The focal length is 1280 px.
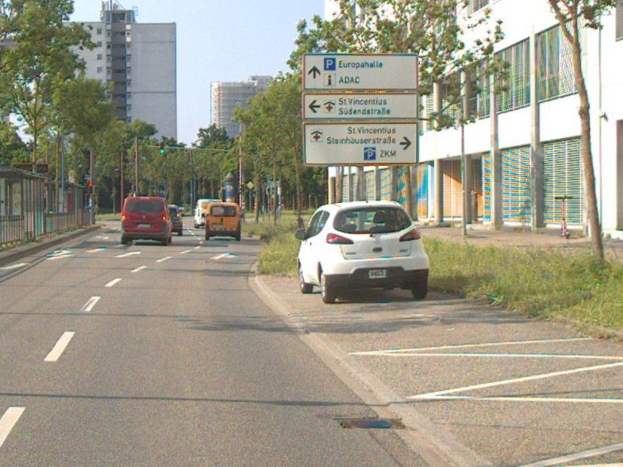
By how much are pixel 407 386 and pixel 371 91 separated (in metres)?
19.7

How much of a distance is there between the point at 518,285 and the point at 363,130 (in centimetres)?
1217

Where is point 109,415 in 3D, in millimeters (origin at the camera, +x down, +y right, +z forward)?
(1299, -1506, 9462)

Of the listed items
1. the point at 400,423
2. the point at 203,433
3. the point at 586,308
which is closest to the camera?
the point at 203,433

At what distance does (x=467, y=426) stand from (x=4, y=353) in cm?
566

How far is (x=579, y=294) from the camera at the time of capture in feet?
56.1

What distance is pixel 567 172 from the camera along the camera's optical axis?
4234 cm

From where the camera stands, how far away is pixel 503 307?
18.1 meters

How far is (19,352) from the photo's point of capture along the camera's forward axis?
13138mm

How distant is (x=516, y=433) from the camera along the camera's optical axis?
29.9ft

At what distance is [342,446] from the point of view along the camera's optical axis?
8.70m

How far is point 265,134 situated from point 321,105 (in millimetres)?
39112

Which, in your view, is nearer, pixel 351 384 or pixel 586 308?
pixel 351 384

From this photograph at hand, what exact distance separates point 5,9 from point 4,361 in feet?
110

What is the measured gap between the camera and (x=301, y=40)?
3280cm

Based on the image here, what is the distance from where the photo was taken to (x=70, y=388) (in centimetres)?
1088

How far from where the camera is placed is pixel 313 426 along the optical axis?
31.1ft

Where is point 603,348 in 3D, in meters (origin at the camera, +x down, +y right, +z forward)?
(1.09, 2.89, 13.28)

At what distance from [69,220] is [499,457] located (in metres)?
61.9

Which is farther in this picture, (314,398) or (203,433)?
(314,398)

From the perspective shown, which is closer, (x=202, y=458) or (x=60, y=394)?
(x=202, y=458)

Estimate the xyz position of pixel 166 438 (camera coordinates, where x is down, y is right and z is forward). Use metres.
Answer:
(1.32, -0.98, 8.64)

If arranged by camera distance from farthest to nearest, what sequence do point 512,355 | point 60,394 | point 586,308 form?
1. point 586,308
2. point 512,355
3. point 60,394
